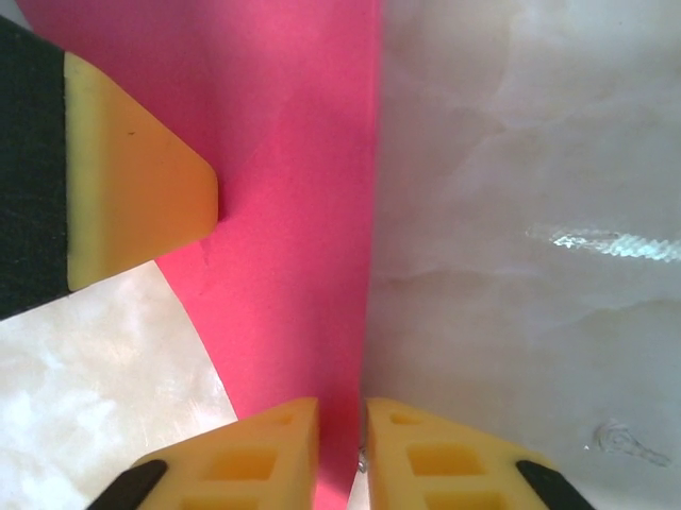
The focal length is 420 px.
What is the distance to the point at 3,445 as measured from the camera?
131mm

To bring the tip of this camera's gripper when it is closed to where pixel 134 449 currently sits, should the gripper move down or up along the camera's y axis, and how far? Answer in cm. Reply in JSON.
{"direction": "down", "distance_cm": 1.9}

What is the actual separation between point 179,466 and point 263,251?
52 millimetres

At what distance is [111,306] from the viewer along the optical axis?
0.112 m

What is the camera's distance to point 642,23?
0.074m

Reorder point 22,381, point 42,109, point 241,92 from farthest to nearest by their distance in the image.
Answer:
point 22,381, point 241,92, point 42,109

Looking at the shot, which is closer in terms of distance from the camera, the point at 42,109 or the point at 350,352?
the point at 42,109

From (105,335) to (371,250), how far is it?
7.8 centimetres

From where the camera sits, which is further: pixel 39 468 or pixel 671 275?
pixel 39 468

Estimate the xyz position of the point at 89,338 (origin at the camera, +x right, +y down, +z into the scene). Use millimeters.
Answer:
(-70, 22, 116)

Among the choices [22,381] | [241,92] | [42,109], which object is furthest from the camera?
[22,381]

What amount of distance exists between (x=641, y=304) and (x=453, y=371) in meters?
0.039

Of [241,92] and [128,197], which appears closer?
[128,197]

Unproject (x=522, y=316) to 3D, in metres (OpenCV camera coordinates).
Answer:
(0.038, 0.012, 0.086)

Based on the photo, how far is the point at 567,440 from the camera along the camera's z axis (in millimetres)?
88

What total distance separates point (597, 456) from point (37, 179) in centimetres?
11.0

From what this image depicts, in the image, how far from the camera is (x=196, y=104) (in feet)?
0.337

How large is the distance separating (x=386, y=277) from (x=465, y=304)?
18mm

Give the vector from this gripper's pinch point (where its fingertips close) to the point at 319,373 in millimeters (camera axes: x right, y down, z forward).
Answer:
(-6, -7, 9)

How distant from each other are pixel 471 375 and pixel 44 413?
124 millimetres

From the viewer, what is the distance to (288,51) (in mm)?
93

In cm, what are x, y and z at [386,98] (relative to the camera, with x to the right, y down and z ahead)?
(0.9, -3.3, 8.6)

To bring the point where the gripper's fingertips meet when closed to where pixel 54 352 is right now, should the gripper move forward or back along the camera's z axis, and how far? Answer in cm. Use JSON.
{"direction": "forward", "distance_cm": 2.6}

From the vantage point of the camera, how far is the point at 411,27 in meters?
0.083

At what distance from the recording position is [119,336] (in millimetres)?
113

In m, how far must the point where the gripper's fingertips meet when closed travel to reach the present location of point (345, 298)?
0.027

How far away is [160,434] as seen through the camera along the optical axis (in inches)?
4.51
